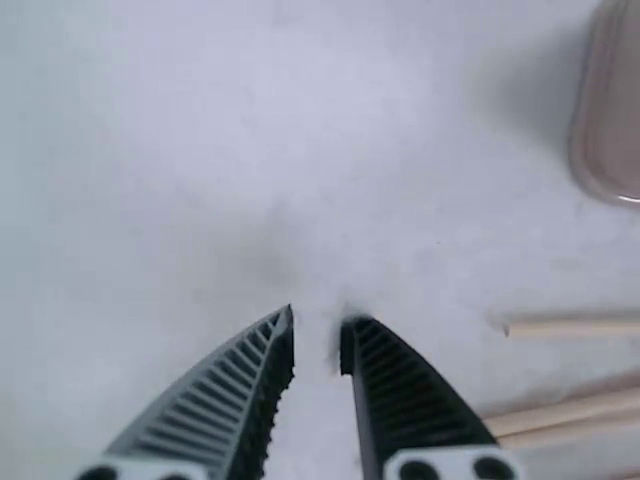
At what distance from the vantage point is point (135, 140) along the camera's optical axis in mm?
140

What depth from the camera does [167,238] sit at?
0.470 ft

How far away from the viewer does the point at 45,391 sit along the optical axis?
14.9cm

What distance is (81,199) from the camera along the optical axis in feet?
0.464

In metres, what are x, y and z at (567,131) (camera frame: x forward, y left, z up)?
(0.142, -0.080, 0.032)

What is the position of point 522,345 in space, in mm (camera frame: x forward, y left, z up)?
(146, -68, -35)

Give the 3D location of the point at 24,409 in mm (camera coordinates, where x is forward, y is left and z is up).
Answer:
(150, 94, -57)

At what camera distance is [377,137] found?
0.461 ft

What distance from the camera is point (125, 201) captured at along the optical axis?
0.465 ft

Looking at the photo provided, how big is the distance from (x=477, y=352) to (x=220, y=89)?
115 mm

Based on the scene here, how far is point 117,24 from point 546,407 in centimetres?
17.8

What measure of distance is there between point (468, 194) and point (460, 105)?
2.7 cm

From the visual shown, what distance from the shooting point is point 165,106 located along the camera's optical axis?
139mm

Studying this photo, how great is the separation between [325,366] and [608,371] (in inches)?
3.60

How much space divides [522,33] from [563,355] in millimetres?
102

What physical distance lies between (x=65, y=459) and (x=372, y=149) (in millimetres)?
141

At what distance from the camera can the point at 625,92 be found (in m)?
0.130

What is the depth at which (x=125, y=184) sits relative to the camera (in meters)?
0.141
